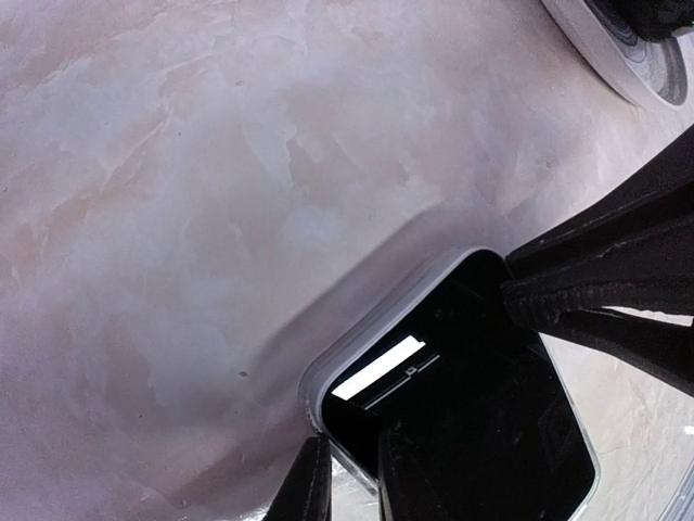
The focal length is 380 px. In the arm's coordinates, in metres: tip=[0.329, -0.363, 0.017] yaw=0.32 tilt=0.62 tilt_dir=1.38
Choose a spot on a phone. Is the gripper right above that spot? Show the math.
Phone: at (437, 368)
Going straight down, the gripper lands at: (347, 445)
Offset right in the image ~ 0.029 m
Offset up in the image ~ 0.020 m
Image right, in the arm's axes = (cos(yaw), sin(yaw)) = (cos(0.32), sin(0.32)) = (0.949, 0.315)
Image up, in the arm's axes = (-sin(yaw), cos(yaw)) = (-0.315, 0.949)
Move = offset right * image right + offset up * image up = 0.029 * (0.949, 0.315) + 0.020 * (-0.315, 0.949) = (0.021, 0.028) m
New position = tip + move = (0.329, -0.363) + (0.021, 0.028) = (0.350, -0.335) m
Distance to move = sqrt(0.021**2 + 0.028**2) = 0.035 m
Lined up (within 0.02 m)? 0.035 >= 0.02, so no
